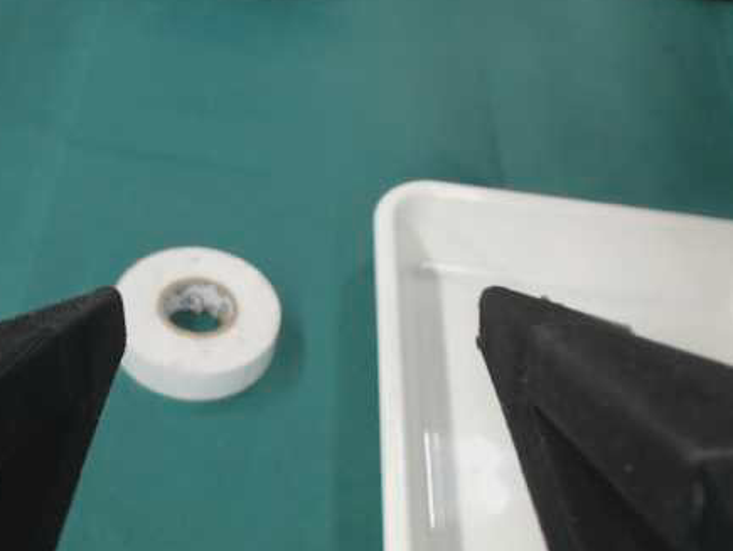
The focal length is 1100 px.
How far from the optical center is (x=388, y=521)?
39.5 centimetres

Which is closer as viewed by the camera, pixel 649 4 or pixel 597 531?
pixel 597 531

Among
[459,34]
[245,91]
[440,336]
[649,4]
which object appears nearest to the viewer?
[440,336]

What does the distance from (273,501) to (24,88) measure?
11.15 inches

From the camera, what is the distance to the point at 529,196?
54.0cm

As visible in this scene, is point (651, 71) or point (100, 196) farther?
point (651, 71)

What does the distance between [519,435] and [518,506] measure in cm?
32.7

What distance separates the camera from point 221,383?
1.512ft

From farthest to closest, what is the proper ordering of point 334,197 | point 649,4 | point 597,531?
point 649,4 > point 334,197 > point 597,531

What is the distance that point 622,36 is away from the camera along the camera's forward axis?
2.420 ft

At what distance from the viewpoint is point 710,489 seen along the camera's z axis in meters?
0.085

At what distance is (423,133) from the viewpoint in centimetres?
62.2

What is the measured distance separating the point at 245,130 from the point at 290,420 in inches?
7.62

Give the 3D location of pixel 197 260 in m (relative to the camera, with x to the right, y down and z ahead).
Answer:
(-0.077, -0.007, 0.499)

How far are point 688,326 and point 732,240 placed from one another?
4.8 centimetres

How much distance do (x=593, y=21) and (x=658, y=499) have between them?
68.7cm

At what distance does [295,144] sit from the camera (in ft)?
1.949

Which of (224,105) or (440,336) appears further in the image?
(224,105)

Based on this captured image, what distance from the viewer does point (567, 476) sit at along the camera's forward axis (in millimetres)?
129

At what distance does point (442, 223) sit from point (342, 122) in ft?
0.366

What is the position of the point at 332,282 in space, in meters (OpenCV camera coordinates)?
(-0.016, 0.003, 0.528)

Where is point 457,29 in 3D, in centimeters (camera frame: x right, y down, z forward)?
(5.8, -15.8, 70.4)

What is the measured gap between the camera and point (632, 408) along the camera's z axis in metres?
0.101
